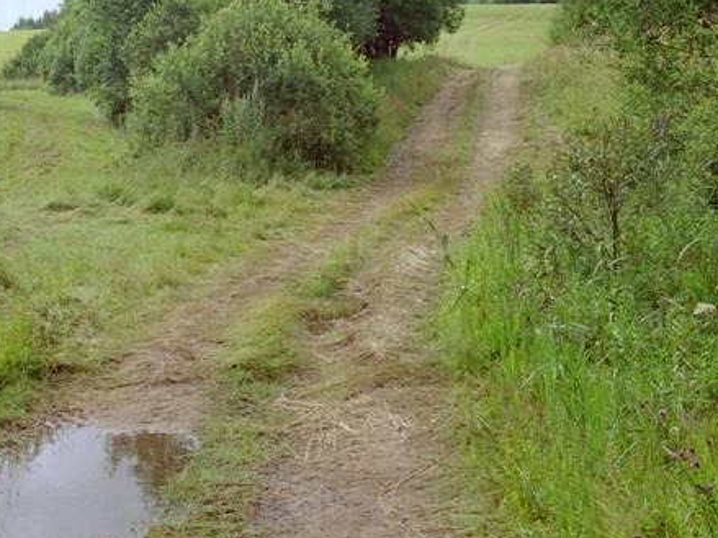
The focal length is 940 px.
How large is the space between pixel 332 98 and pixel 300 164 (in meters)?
1.63

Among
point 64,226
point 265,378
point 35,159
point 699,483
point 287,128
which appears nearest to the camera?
point 699,483

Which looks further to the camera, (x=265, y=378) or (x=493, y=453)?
(x=265, y=378)

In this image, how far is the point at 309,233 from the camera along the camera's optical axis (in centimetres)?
1181

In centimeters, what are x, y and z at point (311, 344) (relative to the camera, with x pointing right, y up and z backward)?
(-39, -61, -763)

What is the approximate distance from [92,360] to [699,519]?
4.90m

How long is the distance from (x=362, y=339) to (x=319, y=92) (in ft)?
31.1

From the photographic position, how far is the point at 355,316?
27.3 ft

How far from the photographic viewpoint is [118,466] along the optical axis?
5.65m

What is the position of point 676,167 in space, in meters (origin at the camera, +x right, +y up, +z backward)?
(2.62, 0.84, -7.85)

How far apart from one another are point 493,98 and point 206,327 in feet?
69.7

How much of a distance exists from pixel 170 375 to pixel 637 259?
11.6 ft

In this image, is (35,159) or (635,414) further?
(35,159)

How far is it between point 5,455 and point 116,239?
5.63m

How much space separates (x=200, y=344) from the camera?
25.2 ft

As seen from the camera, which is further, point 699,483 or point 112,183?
point 112,183

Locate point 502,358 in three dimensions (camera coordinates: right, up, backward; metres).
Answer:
(0.95, -0.59, -6.25)

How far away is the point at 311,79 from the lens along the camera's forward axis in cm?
1619

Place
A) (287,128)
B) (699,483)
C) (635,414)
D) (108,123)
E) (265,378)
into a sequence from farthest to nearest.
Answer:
(108,123)
(287,128)
(265,378)
(635,414)
(699,483)

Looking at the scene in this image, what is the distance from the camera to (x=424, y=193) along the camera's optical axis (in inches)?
543

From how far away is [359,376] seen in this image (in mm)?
6854

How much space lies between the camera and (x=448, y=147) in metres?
19.0

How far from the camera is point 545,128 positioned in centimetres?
2006
